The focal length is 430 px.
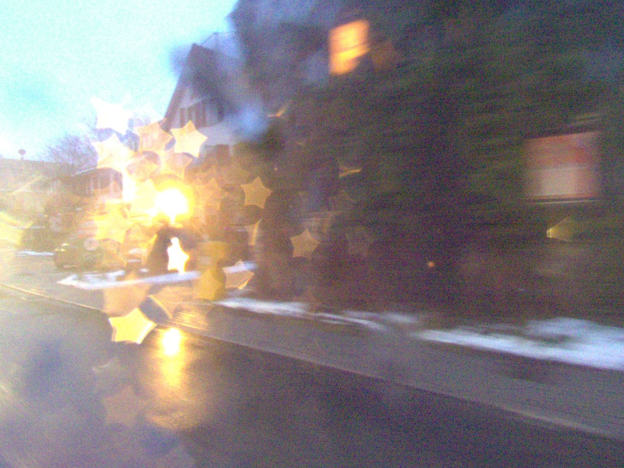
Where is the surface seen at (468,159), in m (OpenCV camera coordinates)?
(2.14, -0.99, 5.89)

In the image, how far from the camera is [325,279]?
8256mm

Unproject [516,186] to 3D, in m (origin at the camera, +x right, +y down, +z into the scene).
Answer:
(2.89, -0.65, 6.05)

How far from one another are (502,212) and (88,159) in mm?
48593

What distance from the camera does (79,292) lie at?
12.8m

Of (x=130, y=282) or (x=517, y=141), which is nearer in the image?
(x=517, y=141)

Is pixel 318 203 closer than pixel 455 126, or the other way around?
pixel 455 126

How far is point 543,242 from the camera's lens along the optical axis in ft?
20.6

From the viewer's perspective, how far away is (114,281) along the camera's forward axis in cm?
1489

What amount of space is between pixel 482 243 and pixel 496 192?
82 cm

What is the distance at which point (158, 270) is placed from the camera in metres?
15.5

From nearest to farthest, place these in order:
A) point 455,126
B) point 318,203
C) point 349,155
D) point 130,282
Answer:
point 455,126 → point 349,155 → point 318,203 → point 130,282

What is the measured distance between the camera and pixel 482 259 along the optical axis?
21.8ft

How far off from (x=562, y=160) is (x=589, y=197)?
2.06 feet

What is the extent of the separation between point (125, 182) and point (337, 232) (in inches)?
1189

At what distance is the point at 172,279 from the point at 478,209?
1098 cm

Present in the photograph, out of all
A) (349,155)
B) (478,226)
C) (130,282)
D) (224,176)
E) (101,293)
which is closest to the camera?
(478,226)

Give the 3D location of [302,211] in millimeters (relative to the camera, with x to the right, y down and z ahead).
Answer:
(-181, -457, 8860)

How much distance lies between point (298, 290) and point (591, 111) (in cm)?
565

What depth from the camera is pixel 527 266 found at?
5.69 metres

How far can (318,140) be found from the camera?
8.37 metres

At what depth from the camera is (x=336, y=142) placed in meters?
7.54

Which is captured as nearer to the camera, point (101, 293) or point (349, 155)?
point (349, 155)
